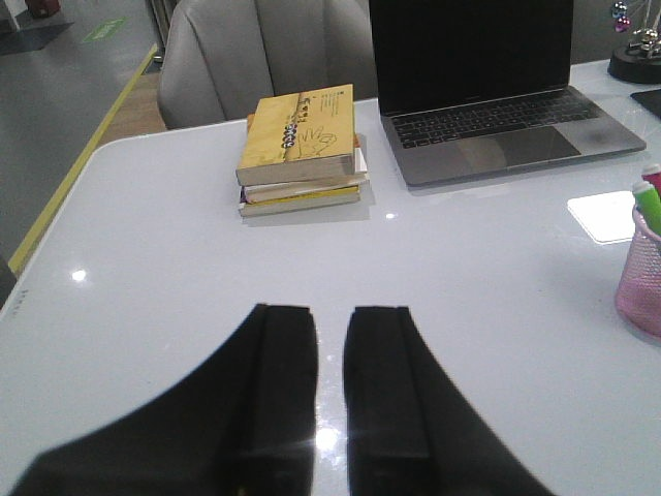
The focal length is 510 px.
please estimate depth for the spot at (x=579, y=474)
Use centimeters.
Approximately 34 centimeters.

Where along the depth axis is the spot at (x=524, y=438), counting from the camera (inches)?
I'd say 15 inches.

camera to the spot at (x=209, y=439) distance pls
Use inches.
Depth: 3 inches.

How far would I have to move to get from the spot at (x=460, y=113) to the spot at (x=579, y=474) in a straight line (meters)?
Best guess: 0.55 meters.

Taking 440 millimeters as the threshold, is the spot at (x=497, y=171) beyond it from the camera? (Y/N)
Y

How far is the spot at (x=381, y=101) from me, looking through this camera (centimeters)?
Somewhere near 79 centimeters.

